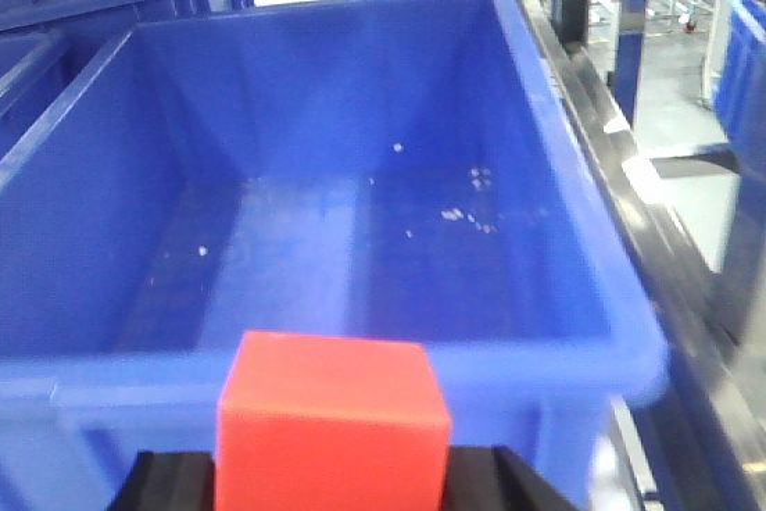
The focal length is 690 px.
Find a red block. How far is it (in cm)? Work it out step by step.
Position in the image: (329, 465)
Endpoints: (216, 463), (443, 481)
Span in pixels = sqrt((443 - 216)**2 + (481 - 463)**2) = 228 px
Physical span ~ 3.3 cm
Distance from the camera = focal length * physical span / span in pixels = 690 * 3.3 / 228 = 10.0 cm
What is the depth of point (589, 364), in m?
0.256
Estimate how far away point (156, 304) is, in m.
0.584
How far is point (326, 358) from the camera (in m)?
0.115
